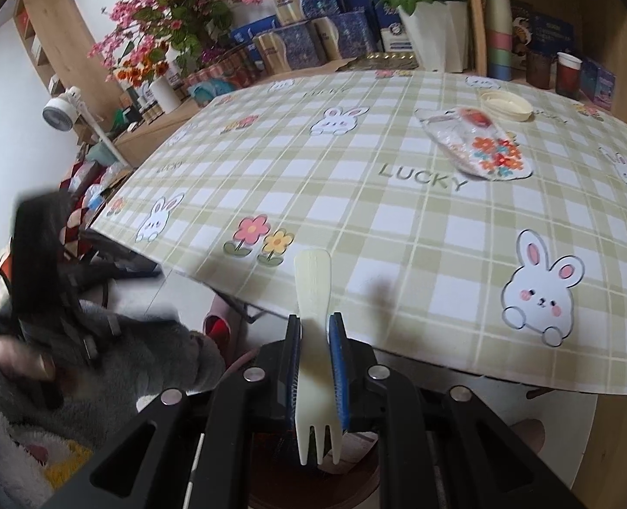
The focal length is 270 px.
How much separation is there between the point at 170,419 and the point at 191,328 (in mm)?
902

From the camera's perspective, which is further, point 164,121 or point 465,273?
point 164,121

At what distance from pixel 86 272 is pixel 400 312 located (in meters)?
0.280

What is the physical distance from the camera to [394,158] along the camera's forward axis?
27.8cm

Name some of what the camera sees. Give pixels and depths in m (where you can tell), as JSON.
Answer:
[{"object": "cream plastic fork", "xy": [313, 300], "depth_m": 0.136}, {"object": "clear flowered wrapper", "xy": [478, 147]}, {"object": "cream lid", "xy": [507, 103], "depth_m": 0.298}, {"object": "small fan", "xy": [60, 109]}, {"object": "brown round bin", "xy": [313, 482], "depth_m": 0.336}, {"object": "white planter", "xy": [435, 27]}]

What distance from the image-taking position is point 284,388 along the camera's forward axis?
7.3 cm

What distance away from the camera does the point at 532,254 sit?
0.548ft

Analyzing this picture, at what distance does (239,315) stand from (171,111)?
3.425ft

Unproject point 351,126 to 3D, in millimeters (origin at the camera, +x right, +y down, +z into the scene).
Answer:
(54, -182, 346)

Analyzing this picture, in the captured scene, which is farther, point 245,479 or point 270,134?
point 270,134

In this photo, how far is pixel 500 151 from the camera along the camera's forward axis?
0.777 feet

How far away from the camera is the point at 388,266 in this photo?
204 millimetres

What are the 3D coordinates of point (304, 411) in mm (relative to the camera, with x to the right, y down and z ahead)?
(-4, 75, 112)

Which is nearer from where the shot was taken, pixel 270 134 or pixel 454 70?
pixel 270 134

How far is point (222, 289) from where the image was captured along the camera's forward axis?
0.240 m

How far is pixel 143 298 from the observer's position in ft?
3.296

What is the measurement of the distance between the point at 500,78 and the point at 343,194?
54.4 centimetres

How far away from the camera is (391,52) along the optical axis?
2.088ft
